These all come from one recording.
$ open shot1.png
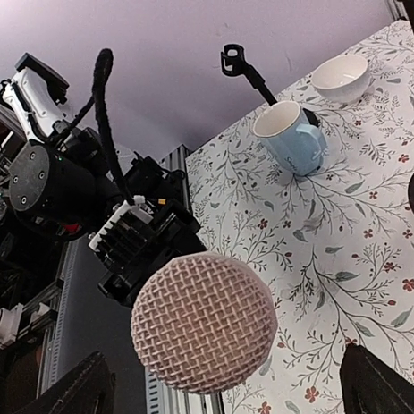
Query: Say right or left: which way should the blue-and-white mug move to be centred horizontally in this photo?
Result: Left.
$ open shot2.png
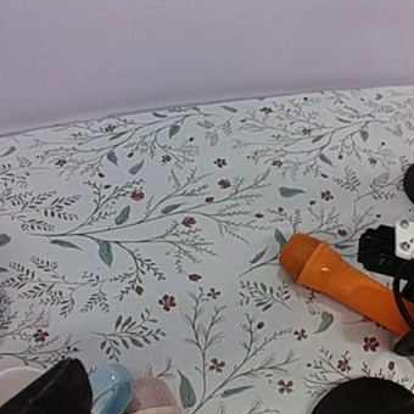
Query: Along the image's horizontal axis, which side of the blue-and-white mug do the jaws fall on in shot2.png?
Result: Right.
